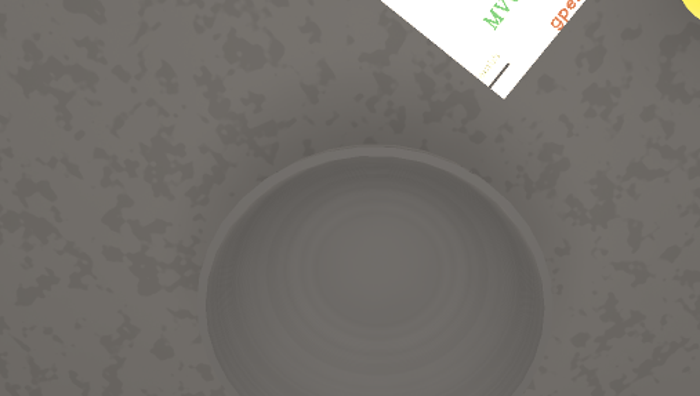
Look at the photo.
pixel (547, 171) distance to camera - 9.2 in
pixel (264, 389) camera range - 9.2 in
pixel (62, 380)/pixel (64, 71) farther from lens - Pixel (62, 380)
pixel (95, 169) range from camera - 9.7 in
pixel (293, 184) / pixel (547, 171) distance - 3.9 in
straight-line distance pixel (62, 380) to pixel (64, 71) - 5.4 in
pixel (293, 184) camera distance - 8.6 in
